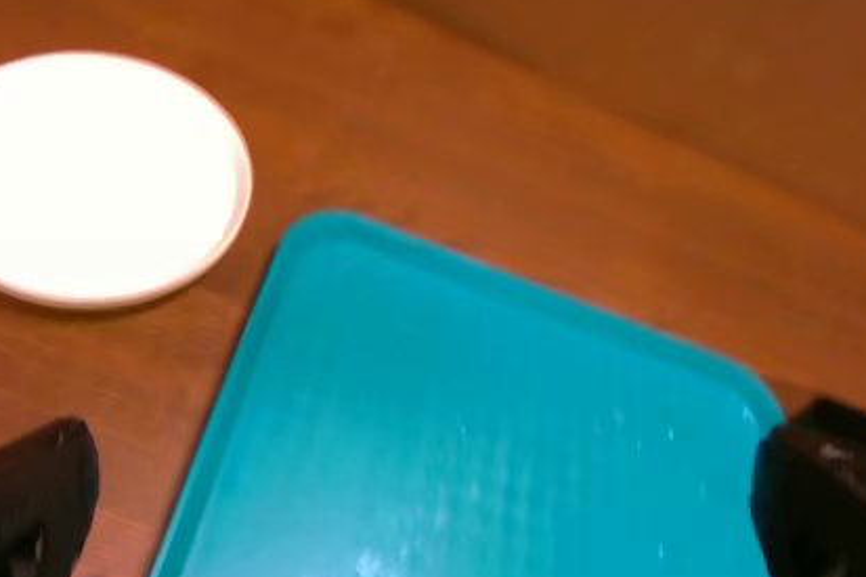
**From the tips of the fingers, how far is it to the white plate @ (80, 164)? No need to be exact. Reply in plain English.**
About 16 inches.

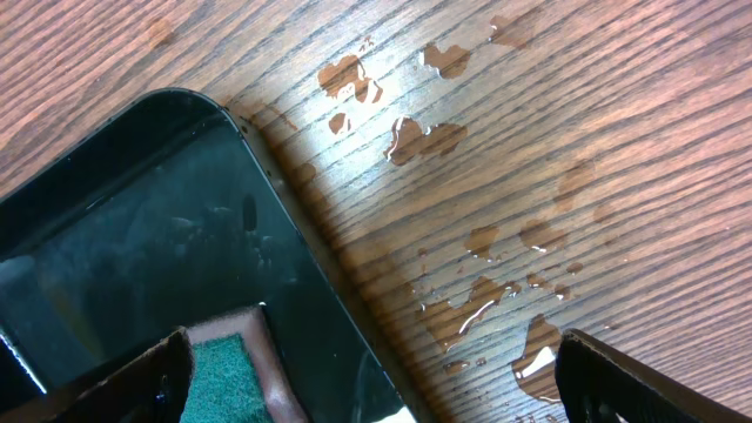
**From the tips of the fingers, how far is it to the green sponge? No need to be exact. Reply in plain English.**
About 4 inches.

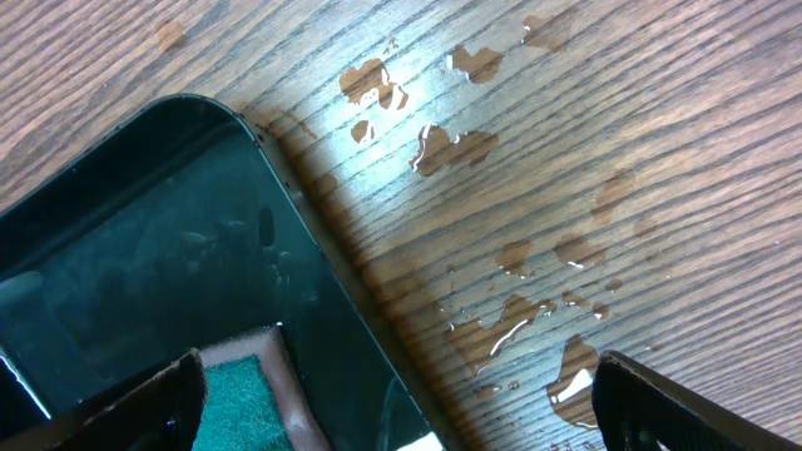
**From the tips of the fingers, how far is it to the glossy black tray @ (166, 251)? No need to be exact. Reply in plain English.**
About 5 inches.

